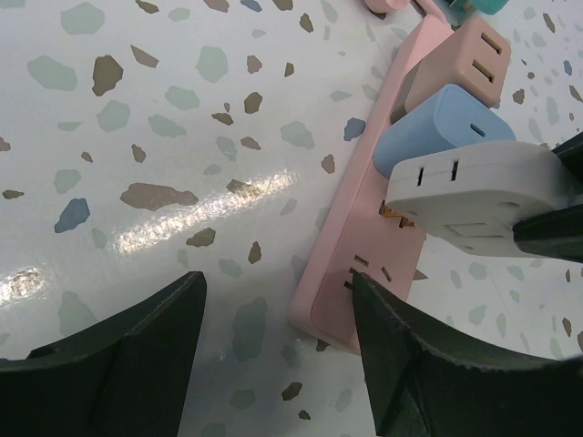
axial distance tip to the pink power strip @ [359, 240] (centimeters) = 1.8
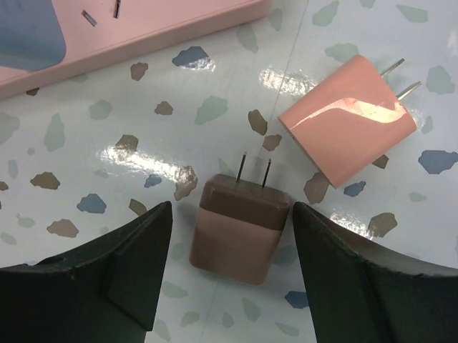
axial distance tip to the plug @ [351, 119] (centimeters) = 1.0
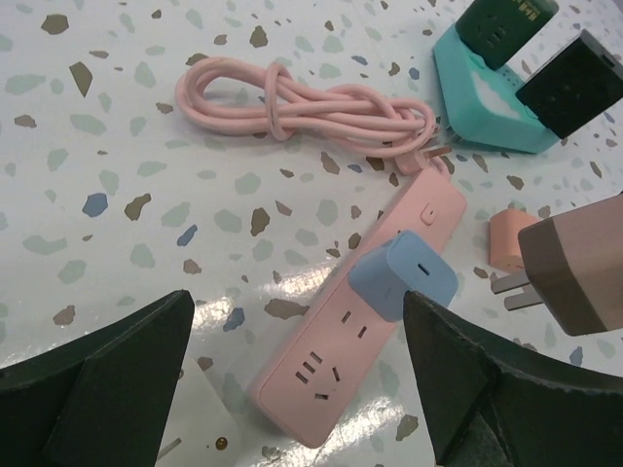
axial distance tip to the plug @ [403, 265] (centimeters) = 3.3
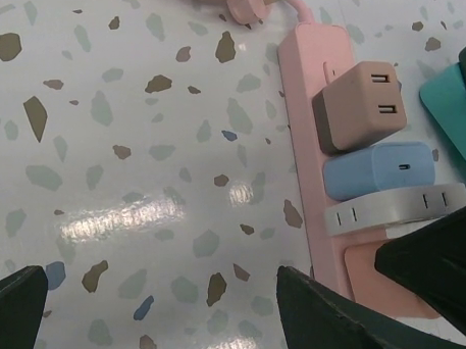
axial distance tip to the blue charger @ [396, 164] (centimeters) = 7.7
